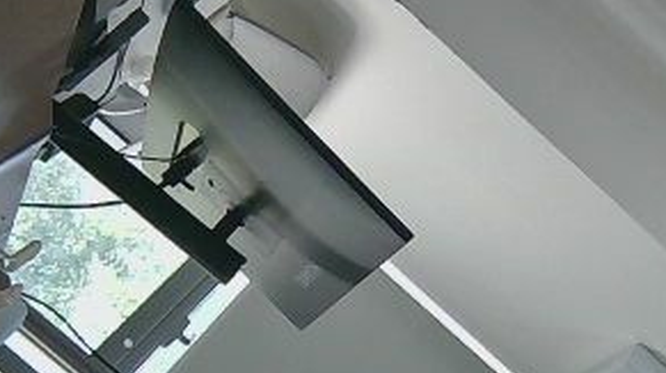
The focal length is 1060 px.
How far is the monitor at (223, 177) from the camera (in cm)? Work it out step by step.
Physical size ≈ 31.0 cm
Edge pixels: (150, 101), (339, 296)
Size in the image = √((339 − 150)² + (296 − 101)²) = 272 px
Distance = focal length × physical size / size in the image = 1060 × 31.0 / 272 = 120.8 cm
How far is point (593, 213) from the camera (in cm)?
246.7
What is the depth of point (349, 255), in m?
1.14
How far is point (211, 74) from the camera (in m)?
1.04
